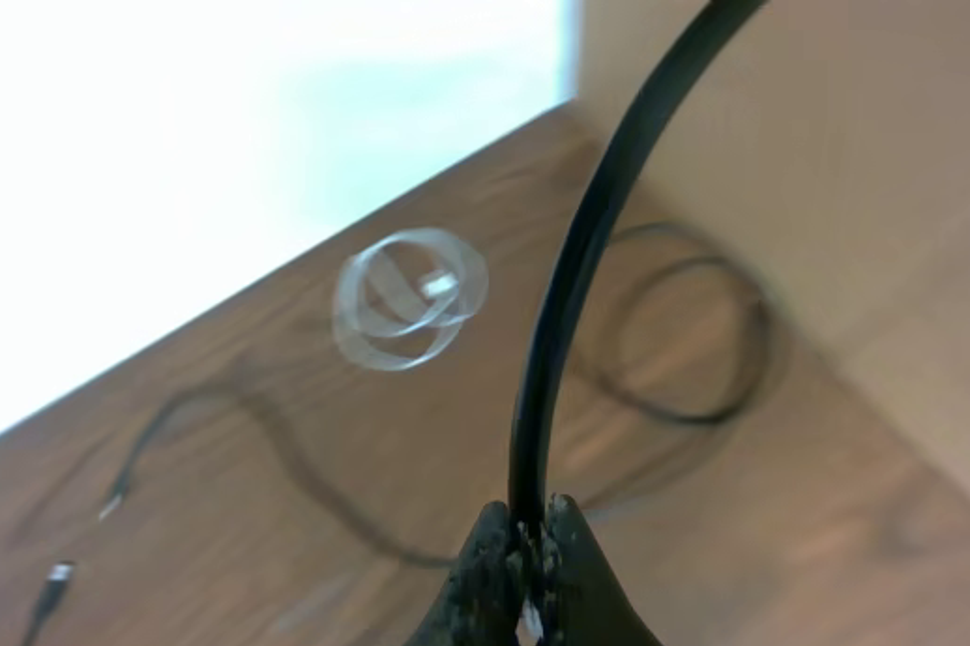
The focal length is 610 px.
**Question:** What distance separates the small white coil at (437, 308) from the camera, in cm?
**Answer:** I'd estimate 62.3 cm.

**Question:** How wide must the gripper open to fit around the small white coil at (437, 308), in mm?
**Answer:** I'd put it at 156 mm.

